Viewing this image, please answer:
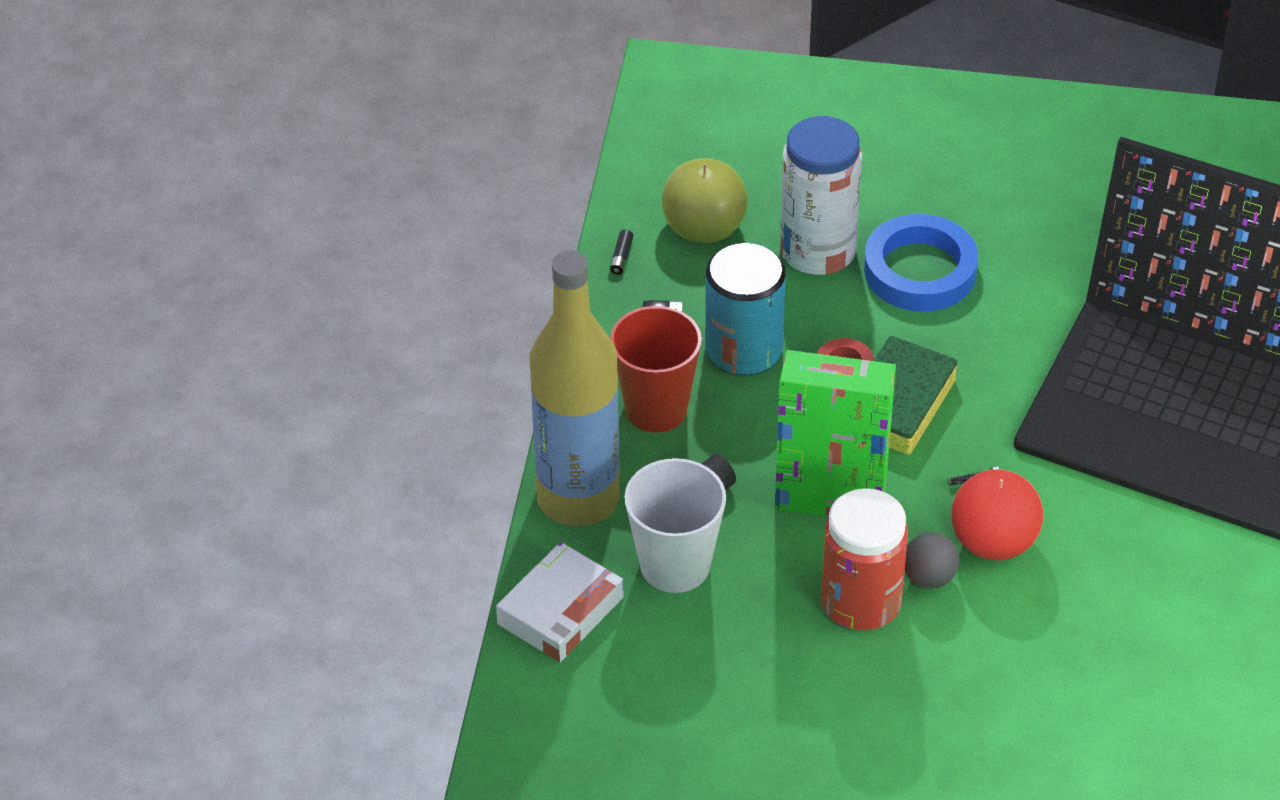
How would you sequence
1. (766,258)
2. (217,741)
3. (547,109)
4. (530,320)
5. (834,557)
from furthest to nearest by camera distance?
(547,109) > (530,320) > (217,741) > (766,258) > (834,557)

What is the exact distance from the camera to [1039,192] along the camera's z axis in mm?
3008

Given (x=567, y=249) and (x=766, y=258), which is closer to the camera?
(x=766, y=258)

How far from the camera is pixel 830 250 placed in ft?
9.52

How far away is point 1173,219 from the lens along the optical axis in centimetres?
279.8

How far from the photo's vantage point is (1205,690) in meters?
2.60

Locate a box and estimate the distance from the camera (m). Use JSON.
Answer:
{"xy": [560, 601], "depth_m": 2.631}

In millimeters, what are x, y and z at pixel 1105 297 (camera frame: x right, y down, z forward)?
(446, -98, 2880)

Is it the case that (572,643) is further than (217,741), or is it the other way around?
(217,741)

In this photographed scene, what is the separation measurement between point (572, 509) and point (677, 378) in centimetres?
15.4

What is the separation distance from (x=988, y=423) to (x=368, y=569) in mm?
1085

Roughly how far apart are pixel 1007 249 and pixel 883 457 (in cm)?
38.9

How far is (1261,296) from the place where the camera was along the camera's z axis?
9.195ft

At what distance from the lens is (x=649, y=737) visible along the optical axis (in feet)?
8.42

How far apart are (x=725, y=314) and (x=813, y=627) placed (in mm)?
322

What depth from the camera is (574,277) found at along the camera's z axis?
8.259 feet

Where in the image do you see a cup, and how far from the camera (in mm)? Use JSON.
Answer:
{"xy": [656, 365], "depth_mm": 2816}

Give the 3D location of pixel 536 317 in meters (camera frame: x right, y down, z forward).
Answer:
(-0.135, -0.108, 3.927)

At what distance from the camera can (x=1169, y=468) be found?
9.015ft
